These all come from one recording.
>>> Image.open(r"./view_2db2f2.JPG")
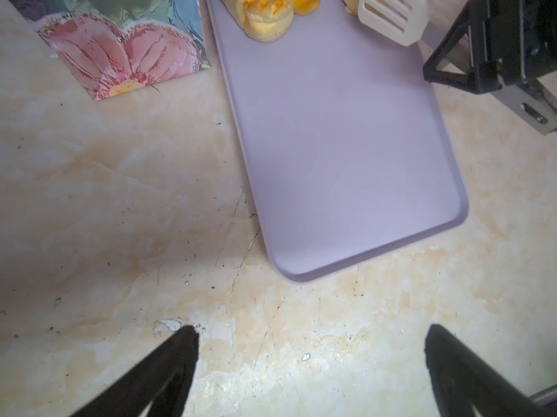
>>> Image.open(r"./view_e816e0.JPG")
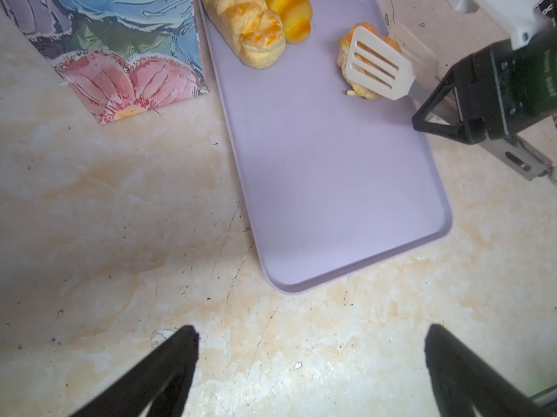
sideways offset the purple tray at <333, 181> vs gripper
3.1cm to the right.
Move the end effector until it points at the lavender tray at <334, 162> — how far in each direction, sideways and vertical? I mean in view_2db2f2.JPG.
3.0cm to the right, then 0.8cm up.
